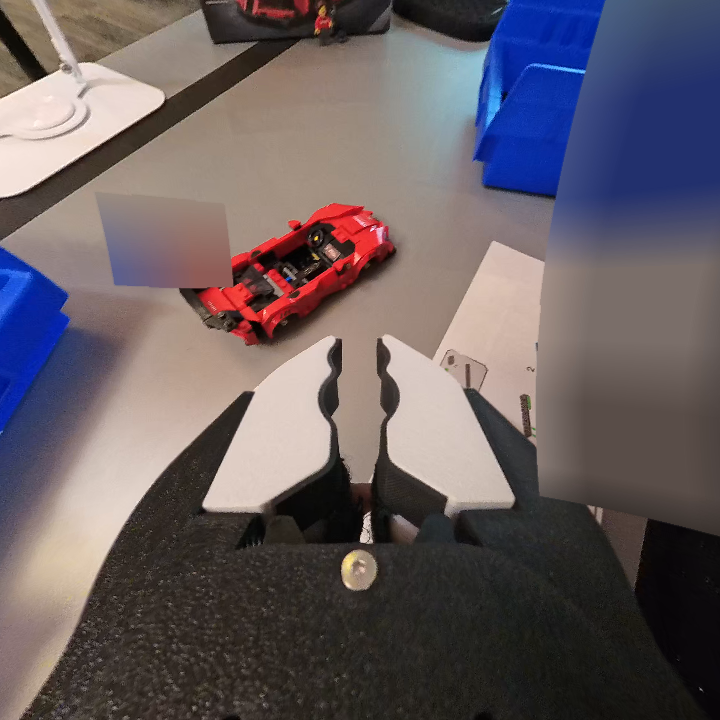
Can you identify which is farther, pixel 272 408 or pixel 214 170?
pixel 214 170

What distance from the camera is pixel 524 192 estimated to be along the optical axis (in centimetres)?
32.2

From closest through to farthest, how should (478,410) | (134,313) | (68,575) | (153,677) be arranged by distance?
(153,677), (478,410), (68,575), (134,313)

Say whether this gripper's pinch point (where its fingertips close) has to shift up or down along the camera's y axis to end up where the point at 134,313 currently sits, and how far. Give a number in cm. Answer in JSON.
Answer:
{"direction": "up", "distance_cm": 3.0}

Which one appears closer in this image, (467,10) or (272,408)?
(272,408)

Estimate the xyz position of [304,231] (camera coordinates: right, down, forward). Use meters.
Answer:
(-0.048, -0.111, 0.261)

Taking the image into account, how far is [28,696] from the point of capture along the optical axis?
0.510ft

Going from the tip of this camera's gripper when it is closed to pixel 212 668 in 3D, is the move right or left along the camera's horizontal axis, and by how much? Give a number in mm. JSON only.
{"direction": "left", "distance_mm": 19}

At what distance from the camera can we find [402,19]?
48.2cm

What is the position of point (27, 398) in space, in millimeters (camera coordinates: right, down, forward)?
(-242, 28, 220)

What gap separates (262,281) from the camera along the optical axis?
229 millimetres

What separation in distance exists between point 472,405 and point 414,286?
0.20m

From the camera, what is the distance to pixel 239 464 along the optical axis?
0.07 m

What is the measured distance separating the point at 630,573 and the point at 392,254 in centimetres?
28.2

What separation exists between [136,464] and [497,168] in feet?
1.31

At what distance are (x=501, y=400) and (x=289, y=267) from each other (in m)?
0.20

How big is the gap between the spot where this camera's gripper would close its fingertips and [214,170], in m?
0.31

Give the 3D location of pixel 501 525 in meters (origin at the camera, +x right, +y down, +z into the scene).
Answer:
(0.028, 0.033, 0.060)

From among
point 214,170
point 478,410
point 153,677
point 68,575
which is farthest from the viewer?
point 214,170

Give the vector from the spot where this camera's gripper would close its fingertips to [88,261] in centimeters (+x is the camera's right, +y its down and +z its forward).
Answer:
(-24.5, -8.0, 12.8)

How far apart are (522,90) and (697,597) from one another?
1.196ft

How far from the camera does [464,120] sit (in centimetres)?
37.2

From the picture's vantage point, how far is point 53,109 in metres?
0.34

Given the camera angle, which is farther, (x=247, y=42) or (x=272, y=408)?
(x=247, y=42)

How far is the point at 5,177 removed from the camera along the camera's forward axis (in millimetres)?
309

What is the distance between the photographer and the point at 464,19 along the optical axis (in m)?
0.44
